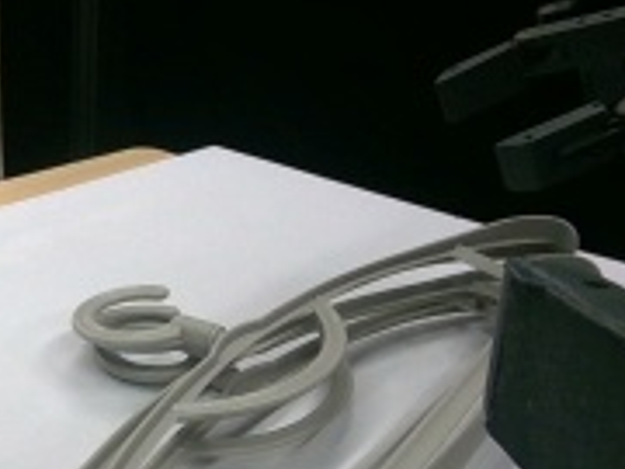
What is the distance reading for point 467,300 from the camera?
0.456 m

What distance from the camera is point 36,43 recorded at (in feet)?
4.822

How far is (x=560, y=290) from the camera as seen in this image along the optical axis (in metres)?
0.097

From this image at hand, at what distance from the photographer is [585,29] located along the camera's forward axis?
0.365 meters

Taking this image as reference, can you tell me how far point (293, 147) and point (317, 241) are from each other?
0.738 metres

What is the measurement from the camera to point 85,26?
1.486 m

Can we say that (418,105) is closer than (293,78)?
Yes

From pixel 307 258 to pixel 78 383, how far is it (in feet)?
0.712

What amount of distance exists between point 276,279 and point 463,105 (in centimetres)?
17.1

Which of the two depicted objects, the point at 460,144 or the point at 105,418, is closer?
the point at 105,418

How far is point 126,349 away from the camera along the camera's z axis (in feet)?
1.177

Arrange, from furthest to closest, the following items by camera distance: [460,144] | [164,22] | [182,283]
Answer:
[164,22]
[460,144]
[182,283]

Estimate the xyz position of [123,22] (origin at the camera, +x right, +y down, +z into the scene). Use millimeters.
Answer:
(-377, -425, 1470)

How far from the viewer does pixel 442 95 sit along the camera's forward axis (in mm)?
382

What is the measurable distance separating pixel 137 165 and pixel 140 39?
0.805 metres

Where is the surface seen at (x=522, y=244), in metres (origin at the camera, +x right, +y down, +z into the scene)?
(0.100, 0.005, 0.402)

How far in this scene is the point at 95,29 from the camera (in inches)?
57.78

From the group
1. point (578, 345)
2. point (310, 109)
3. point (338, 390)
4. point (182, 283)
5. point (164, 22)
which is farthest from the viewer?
point (164, 22)

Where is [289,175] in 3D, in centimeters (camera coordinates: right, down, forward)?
(-2.3, -5.4, 70.3)

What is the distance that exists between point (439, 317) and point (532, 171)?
168 millimetres

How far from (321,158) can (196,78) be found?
31.1 cm

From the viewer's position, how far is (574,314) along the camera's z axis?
9.4 cm

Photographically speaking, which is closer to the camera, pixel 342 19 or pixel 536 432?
pixel 536 432
